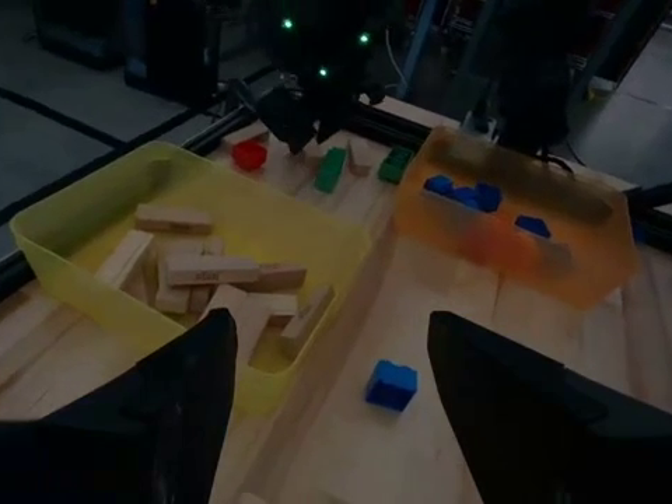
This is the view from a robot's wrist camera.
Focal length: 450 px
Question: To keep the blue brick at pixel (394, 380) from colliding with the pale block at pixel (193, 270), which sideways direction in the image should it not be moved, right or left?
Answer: left

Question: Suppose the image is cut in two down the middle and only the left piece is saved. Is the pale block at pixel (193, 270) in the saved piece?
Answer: yes

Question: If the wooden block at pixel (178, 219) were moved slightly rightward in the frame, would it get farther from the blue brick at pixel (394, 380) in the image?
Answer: no

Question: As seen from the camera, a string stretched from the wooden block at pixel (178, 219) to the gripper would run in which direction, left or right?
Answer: right

